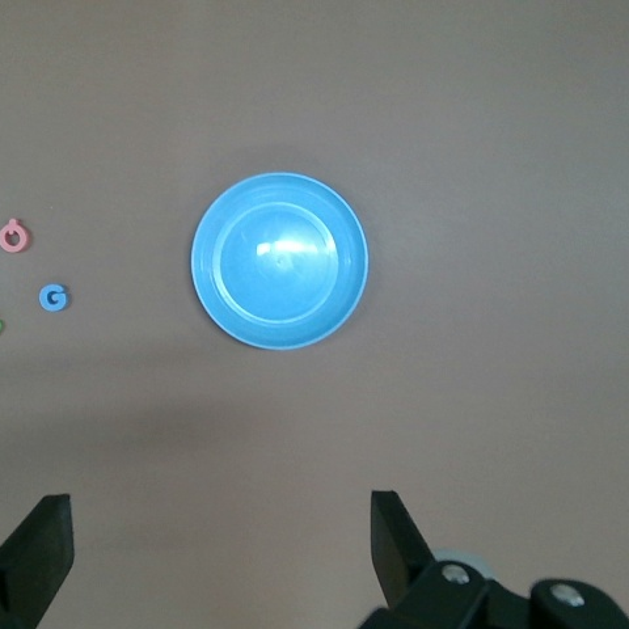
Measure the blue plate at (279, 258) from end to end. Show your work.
Physical span: about 19.7 cm
Edges: (279, 173), (279, 349)
Span in pixels = 349 - 173 = 176 px
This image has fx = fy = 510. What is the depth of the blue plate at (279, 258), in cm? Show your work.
Distance = focal length * physical span / span in pixels = 510 * 19.7 / 176 = 57.1 cm
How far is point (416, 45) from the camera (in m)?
0.576
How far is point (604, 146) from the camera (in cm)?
58.2
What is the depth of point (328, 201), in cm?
57.3
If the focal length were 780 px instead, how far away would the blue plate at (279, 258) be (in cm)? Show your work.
Distance = focal length * physical span / span in pixels = 780 * 19.7 / 176 = 87.3 cm
